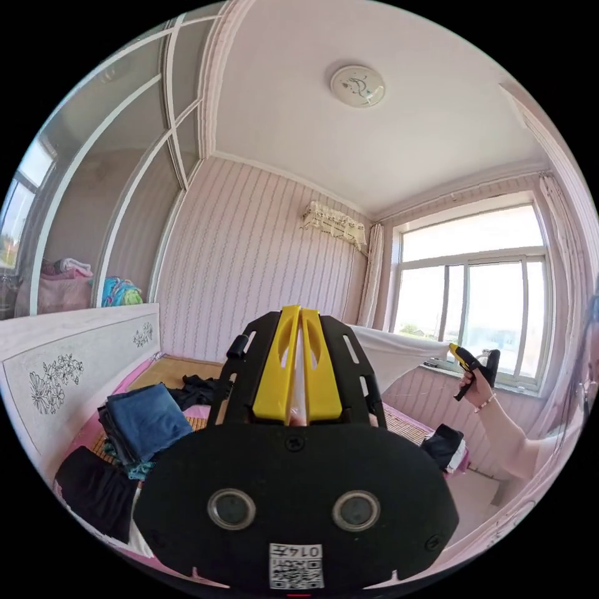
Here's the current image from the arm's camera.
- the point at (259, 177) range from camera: 1.94 m
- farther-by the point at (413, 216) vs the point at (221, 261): 0.29 m
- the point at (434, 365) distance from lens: 1.52 m
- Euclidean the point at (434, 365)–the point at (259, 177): 3.11 m
